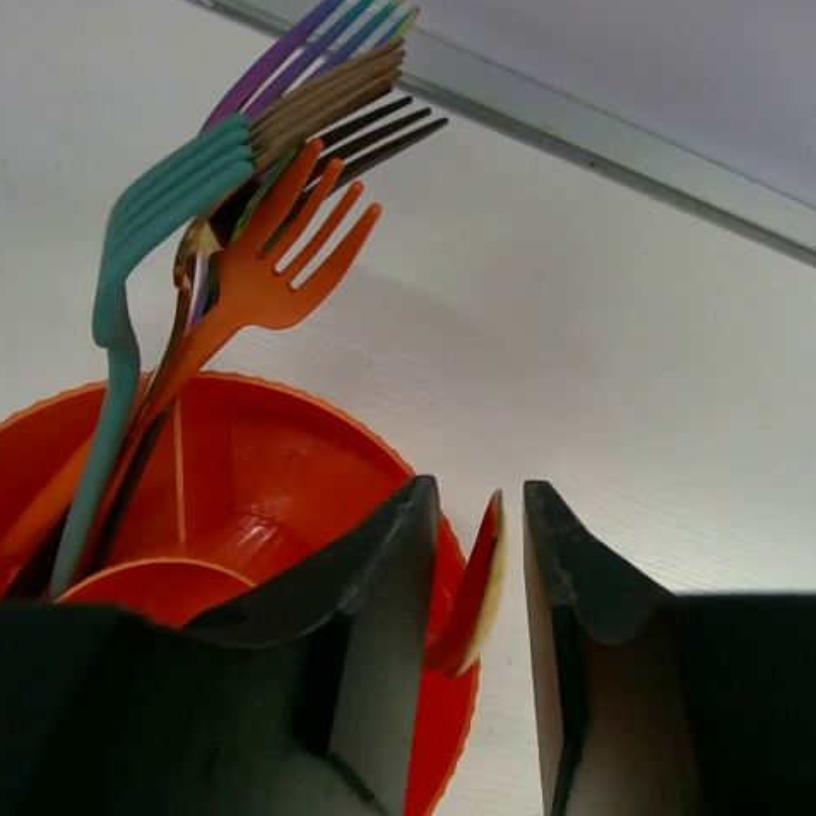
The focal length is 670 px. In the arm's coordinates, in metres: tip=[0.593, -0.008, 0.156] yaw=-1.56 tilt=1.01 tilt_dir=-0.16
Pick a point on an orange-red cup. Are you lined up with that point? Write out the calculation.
Orange-red cup: at (235, 440)
Where the gripper would land if lowered vertically: (410, 488)
Offset right in the picture ≈ -0.060 m
Offset up in the picture ≈ 0.015 m
Picture right, in the arm's axes = (cos(yaw), sin(yaw)) = (cos(-1.56), sin(-1.56)) = (0.011, -1.000)
Picture up, in the arm's axes = (-sin(yaw), cos(yaw)) = (1.000, 0.011)
Move = offset right * picture right + offset up * picture up = -0.060 * (0.011, -1.000) + 0.015 * (1.000, 0.011) = (0.014, 0.060) m
Target = tip + move = (0.593, -0.008) + (0.014, 0.060) = (0.607, 0.052) m
Length of the move = sqrt(0.014^2 + 0.060^2) = 0.062 m
Lined up (within 0.02 m)? 0.062 >= 0.02, so no
